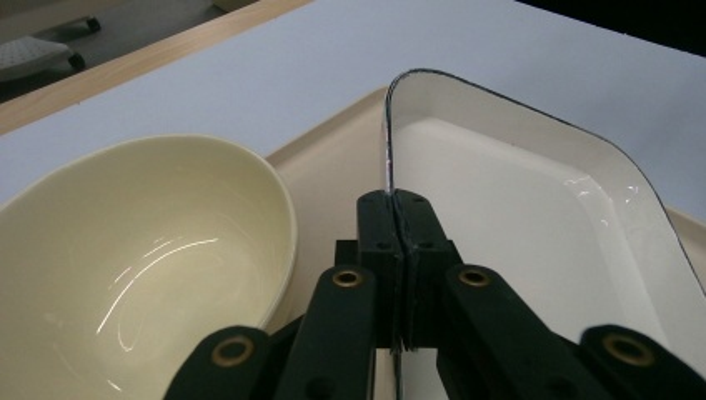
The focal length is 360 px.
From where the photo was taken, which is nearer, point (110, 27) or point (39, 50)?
point (39, 50)

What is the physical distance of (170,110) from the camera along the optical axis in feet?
0.930

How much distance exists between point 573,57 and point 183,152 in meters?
0.322

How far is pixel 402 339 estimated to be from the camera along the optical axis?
0.085 meters

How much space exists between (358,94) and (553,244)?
178 mm

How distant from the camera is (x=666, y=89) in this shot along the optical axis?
0.907 ft

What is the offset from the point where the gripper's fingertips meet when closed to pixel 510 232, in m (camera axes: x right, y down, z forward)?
(0.074, 0.010, 0.078)

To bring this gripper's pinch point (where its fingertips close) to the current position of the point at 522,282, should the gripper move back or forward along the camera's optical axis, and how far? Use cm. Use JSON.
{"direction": "forward", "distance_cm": 6.2}

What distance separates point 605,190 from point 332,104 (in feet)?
0.635

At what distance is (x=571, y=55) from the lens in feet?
1.025

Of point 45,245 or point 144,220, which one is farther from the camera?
point 144,220

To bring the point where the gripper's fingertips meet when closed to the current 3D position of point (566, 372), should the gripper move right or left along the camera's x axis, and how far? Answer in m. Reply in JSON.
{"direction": "right", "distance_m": 0.020}

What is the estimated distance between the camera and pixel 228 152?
0.524 feet

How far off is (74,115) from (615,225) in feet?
1.274

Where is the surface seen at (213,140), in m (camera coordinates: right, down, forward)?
(-0.062, -0.026, 0.160)

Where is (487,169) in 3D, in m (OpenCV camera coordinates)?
(0.079, -0.018, 0.215)

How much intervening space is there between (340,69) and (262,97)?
7.2 cm

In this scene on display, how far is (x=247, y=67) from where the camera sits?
319 millimetres

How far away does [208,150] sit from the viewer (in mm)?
163

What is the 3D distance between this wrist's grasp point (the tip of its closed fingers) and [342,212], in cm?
10.2

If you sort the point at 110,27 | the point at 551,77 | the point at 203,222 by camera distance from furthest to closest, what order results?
1. the point at 110,27
2. the point at 551,77
3. the point at 203,222

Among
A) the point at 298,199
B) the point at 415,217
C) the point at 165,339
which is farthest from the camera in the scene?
the point at 298,199

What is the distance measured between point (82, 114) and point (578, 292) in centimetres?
36.3

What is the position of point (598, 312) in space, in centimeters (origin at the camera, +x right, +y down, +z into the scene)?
(11.7, 5.4, 17.1)

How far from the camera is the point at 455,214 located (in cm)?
19.1

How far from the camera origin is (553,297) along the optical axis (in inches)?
6.82

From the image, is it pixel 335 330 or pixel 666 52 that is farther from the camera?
pixel 666 52
